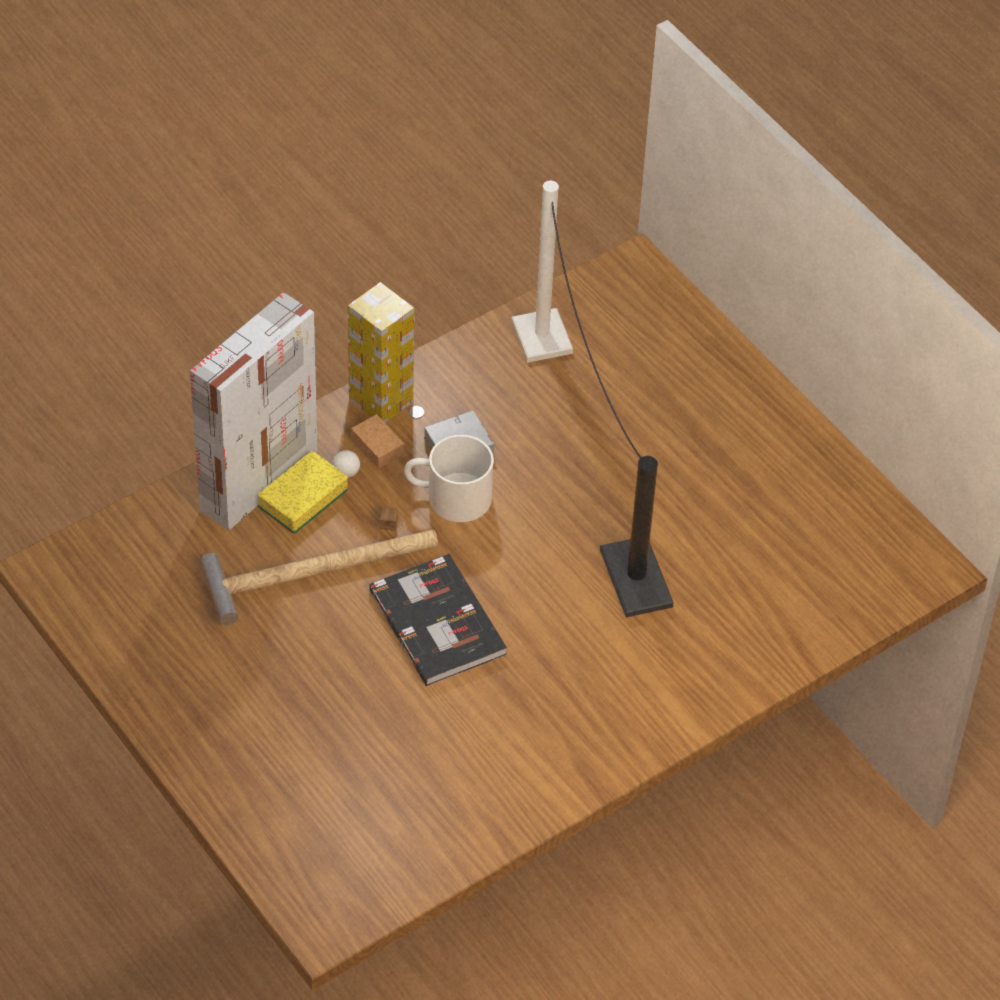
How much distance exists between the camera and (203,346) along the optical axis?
5658mm

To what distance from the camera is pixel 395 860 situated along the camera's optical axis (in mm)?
4247

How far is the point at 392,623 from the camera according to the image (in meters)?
4.472

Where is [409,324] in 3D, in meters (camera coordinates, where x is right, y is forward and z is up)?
(-0.130, 4.601, 0.253)

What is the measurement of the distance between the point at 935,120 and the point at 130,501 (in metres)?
2.117

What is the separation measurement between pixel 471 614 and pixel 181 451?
1.168m

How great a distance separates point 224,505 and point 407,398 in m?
0.350

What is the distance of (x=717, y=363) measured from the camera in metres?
4.812

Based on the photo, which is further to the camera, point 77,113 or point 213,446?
point 77,113

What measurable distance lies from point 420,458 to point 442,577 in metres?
0.182

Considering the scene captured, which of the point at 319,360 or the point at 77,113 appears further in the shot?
the point at 77,113

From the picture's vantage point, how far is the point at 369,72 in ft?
20.029

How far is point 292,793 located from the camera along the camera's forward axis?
14.136 ft

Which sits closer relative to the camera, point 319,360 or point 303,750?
point 303,750

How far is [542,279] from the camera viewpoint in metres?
4.716

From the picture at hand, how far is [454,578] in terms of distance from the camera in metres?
4.523

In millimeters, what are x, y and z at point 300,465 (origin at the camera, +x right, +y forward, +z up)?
(-289, 4624, 50)
